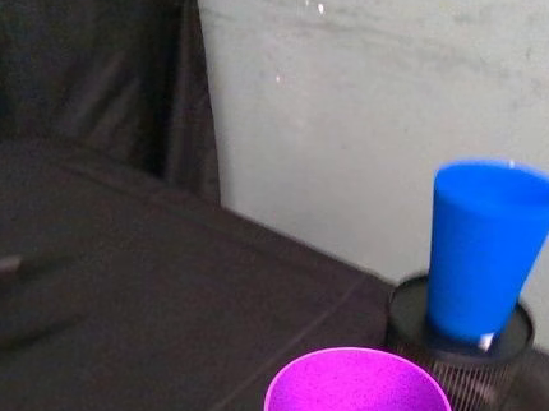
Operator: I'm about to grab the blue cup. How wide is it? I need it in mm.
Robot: Roughly 50 mm.
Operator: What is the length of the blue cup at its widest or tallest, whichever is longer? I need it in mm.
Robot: Roughly 93 mm.
